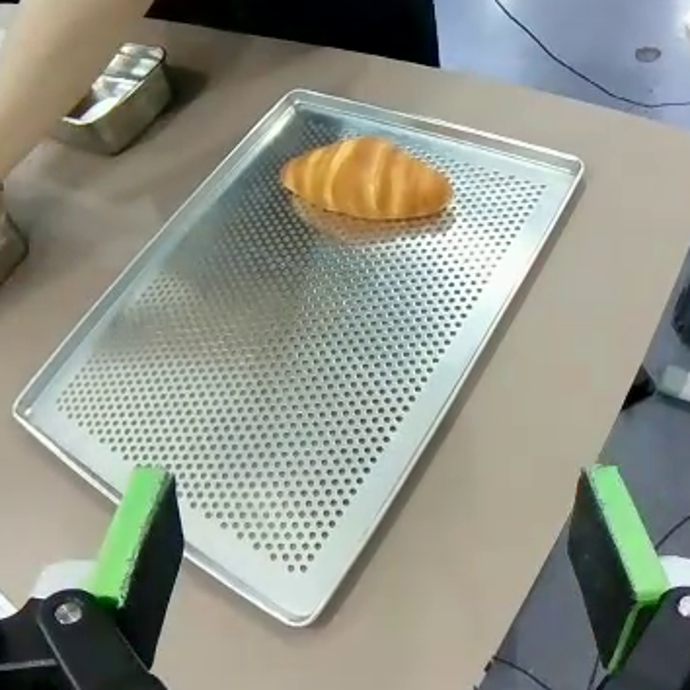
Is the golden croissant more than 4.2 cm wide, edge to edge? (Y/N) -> Y
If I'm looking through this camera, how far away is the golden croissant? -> 53.7 cm
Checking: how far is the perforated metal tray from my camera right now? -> 50.5 cm
